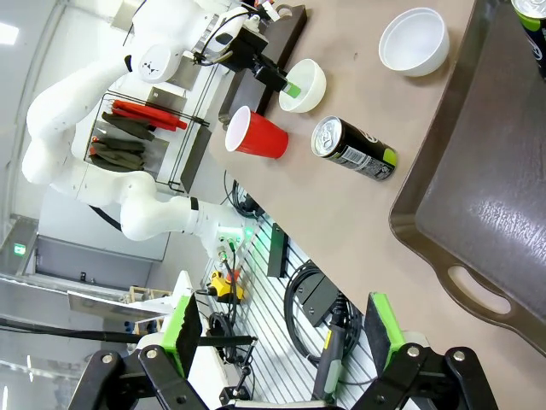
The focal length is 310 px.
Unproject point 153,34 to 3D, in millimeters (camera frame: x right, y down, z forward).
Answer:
(-214, -305, 444)

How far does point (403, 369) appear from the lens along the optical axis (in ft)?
0.27

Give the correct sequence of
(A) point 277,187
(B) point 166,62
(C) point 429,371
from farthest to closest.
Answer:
(A) point 277,187 → (B) point 166,62 → (C) point 429,371

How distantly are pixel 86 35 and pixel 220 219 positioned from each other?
3.39m

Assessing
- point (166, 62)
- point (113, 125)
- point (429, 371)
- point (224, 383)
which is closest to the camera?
point (429, 371)

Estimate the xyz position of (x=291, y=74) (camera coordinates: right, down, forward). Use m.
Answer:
(0.029, -0.283, 0.599)

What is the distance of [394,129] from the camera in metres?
0.41

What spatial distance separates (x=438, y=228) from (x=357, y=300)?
0.489 ft

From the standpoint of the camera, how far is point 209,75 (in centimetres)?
322.7

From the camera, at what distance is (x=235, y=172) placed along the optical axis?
32.46 inches

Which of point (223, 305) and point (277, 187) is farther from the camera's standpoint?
point (223, 305)

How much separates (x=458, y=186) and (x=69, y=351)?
3264mm

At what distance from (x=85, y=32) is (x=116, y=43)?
44.5 centimetres

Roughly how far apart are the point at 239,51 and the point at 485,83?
401mm

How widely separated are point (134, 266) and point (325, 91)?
4.01 meters

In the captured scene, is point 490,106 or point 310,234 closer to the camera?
point 490,106

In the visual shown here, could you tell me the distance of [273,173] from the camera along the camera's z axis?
655 mm

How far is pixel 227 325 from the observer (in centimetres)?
89.9

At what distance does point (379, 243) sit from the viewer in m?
0.40

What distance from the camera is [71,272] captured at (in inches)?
141.00

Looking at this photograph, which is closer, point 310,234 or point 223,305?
point 310,234

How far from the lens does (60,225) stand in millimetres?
3289

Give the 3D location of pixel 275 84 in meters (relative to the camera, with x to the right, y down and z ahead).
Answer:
(-0.004, -0.240, 0.555)
